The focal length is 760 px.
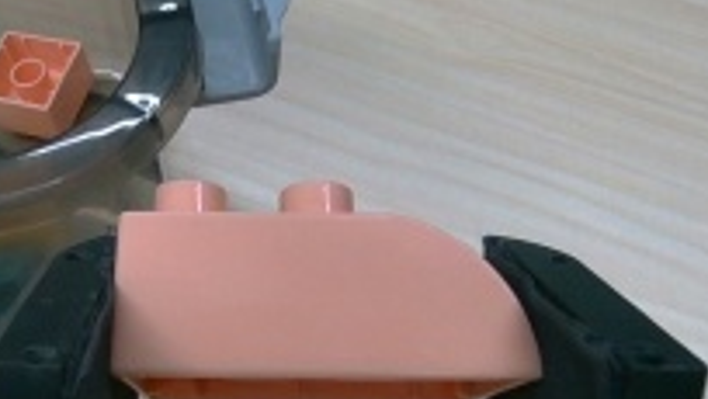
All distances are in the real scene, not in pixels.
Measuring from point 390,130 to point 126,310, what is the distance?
0.696 feet

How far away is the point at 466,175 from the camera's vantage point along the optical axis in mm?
280

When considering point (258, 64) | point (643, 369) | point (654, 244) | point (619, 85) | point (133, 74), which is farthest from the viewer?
point (619, 85)

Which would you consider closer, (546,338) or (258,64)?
(546,338)

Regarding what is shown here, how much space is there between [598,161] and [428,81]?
0.225ft

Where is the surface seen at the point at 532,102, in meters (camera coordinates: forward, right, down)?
(0.299, 0.066, -0.036)

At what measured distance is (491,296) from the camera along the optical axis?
0.09m

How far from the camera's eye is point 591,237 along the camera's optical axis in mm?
269

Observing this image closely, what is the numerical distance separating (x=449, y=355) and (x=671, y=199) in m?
0.22

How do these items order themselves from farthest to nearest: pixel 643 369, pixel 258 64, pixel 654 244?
pixel 654 244 → pixel 258 64 → pixel 643 369

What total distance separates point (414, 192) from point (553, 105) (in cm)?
6.6

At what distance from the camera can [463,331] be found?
0.289 ft

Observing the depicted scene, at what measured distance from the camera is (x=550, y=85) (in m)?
0.30

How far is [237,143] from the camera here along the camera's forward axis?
28.3 cm

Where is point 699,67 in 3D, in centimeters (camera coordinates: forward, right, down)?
(31.1, 12.9, -4.9)

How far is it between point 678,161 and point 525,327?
0.722 feet

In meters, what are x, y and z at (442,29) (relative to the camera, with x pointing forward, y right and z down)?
(0.316, 0.034, -0.068)

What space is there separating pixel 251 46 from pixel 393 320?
0.10 m

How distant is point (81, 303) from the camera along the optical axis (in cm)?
7.9

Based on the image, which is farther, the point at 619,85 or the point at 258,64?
the point at 619,85

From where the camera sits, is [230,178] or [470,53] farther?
[470,53]

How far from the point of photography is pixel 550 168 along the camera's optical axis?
28.3 centimetres

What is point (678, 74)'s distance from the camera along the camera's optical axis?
0.31m
